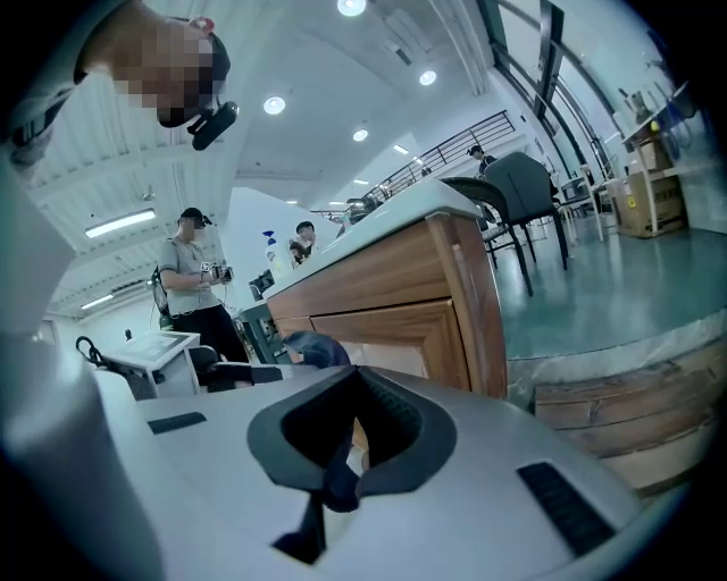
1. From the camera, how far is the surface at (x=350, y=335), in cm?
25.7
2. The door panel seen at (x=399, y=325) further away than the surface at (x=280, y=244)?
No
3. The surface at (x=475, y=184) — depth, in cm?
50.8
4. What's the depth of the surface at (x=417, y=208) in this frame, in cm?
12.6
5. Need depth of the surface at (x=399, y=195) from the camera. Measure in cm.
13.3
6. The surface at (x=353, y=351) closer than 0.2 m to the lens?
No
